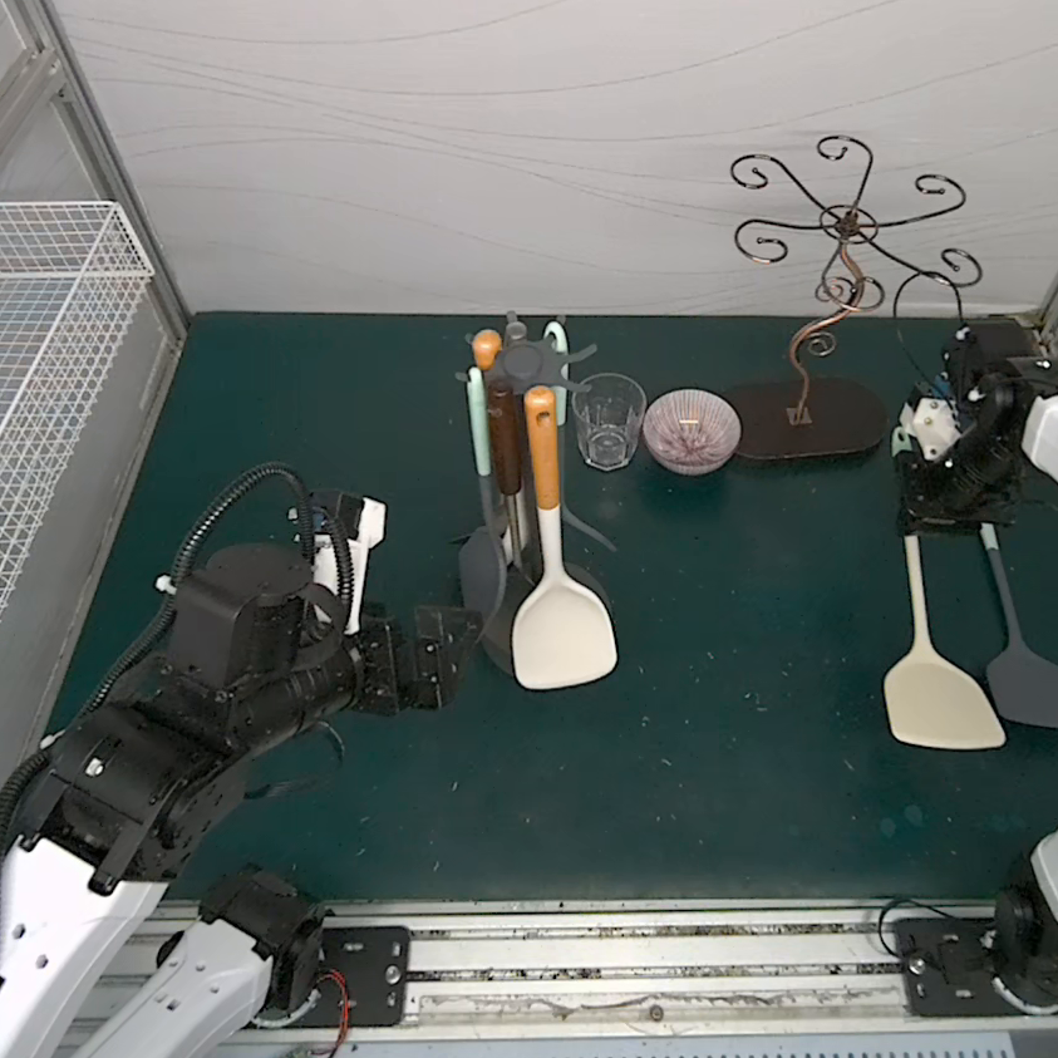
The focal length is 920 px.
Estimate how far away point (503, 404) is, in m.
0.622
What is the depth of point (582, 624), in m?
0.807
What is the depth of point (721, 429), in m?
1.083
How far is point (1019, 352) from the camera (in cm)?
74.9
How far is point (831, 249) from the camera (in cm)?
85.2
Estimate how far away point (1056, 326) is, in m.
1.255
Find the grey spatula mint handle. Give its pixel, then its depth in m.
(1015, 673), 0.922 m
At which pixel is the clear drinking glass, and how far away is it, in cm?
(606, 406), 108.5 cm
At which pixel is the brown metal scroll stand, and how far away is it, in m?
(800, 417), 1.111 m
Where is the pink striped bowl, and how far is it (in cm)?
(692, 431), 110.1 cm
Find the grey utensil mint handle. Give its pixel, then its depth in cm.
(482, 549), 88.5 cm
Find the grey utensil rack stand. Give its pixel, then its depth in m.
(529, 364), 0.648 m
